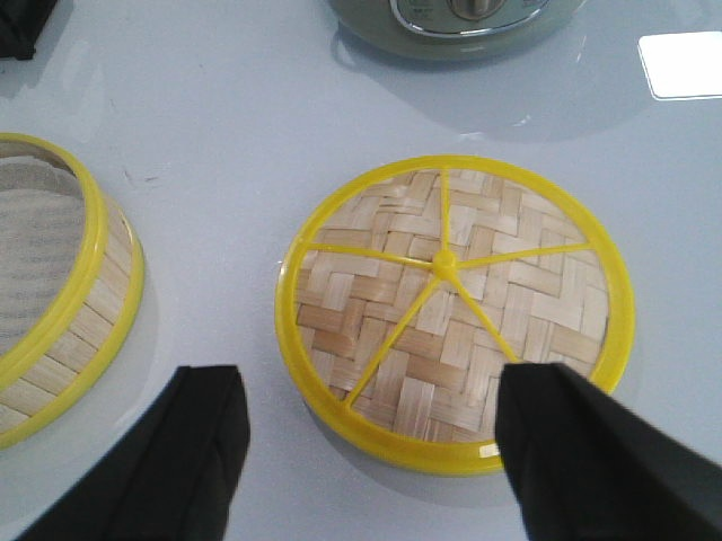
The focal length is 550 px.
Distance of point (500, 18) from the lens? about 415 mm
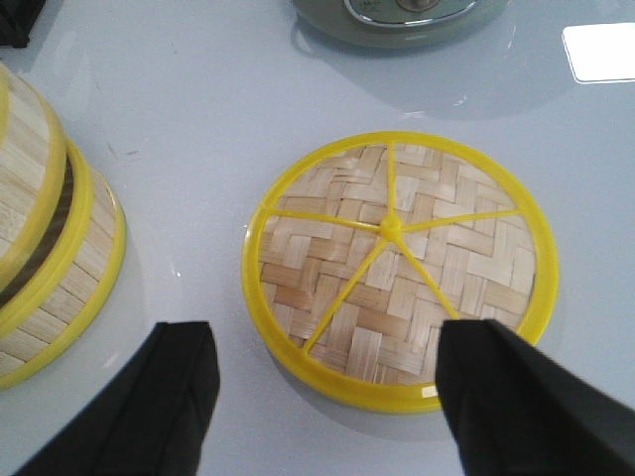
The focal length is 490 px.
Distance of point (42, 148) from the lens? about 310 mm
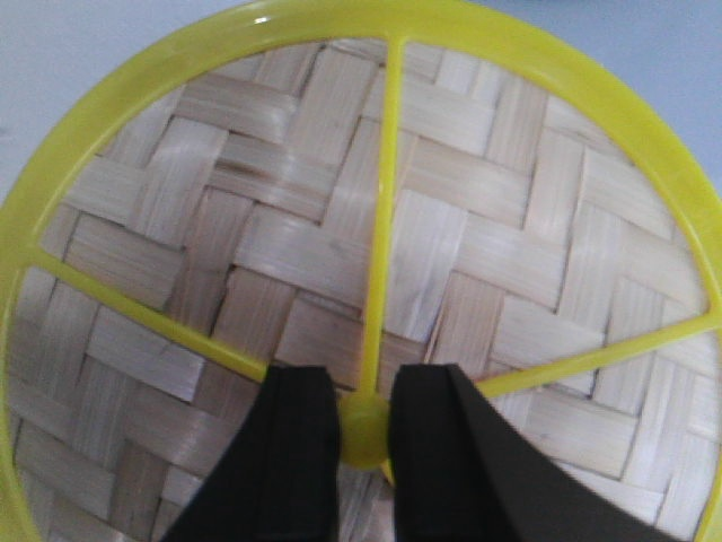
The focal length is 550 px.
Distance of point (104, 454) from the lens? about 133 mm
